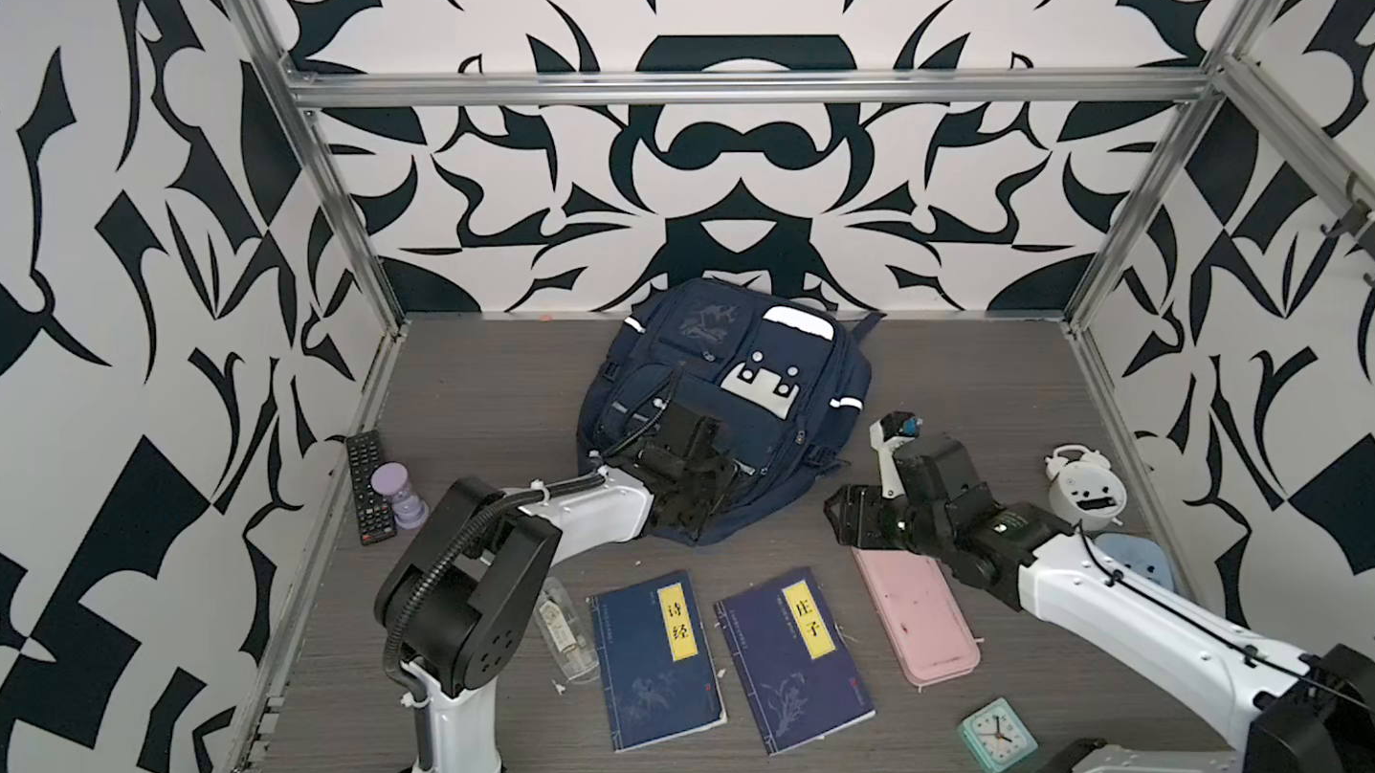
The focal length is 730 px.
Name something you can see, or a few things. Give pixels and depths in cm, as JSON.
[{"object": "green square alarm clock", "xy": [996, 733], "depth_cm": 80.4}, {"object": "small purple bottle", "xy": [392, 481], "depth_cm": 92.2}, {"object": "black remote control", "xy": [365, 449], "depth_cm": 104.0}]
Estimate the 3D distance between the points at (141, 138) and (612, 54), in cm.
52.6
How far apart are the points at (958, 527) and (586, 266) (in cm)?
77.9
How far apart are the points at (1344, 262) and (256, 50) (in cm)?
127.5
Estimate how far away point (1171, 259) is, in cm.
105.1
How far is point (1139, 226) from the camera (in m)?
1.120
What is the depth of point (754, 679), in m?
0.852
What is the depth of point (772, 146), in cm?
105.6
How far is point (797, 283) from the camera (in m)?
1.250
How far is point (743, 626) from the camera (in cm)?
89.4
